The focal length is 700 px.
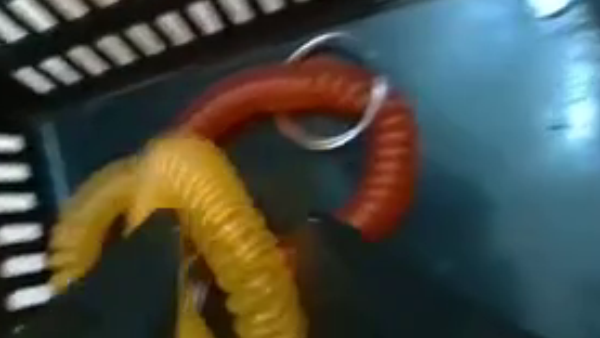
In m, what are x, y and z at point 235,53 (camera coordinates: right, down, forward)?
(-0.015, -0.026, 0.156)

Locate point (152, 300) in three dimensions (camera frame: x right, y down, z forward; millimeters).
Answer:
(-16, 14, 73)

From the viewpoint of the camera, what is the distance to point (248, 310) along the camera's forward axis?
4.55 inches

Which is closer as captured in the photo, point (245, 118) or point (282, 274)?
point (282, 274)

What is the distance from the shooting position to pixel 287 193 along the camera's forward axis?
0.153 meters

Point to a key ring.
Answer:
(345, 135)

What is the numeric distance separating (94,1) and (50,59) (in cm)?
2.2

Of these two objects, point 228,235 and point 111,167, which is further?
point 111,167

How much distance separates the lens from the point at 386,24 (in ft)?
0.504

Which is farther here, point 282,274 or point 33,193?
point 33,193

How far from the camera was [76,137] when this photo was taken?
16.0 centimetres

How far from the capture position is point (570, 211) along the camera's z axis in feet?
0.484

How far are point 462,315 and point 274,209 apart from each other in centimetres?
8.2

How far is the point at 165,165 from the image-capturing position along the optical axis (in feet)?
0.405

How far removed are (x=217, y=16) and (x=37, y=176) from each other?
0.185 feet

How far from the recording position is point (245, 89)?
14.6 centimetres

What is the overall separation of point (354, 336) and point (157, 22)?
0.269 feet

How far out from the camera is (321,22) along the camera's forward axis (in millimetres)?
154
